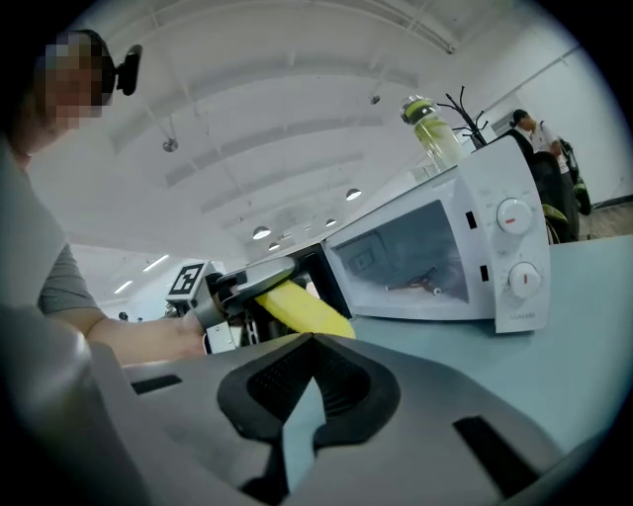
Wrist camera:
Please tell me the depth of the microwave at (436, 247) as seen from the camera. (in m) 0.38 m
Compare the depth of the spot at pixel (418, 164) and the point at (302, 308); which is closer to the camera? the point at (302, 308)
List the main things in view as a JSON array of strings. ["microwave", "table", "clear container with a yellow-green band", "black branching object", "yellow object", "gripper device with a black-and-white marker", "person on the left", "person in the background", "ceiling lights"]
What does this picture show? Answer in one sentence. A fisheye view from a gripper shows a white microwave on a pale blue-green table, with a person on the left working a second gripper device beside a yellow object.
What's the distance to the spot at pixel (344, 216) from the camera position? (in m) 7.37 m
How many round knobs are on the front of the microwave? Two knobs
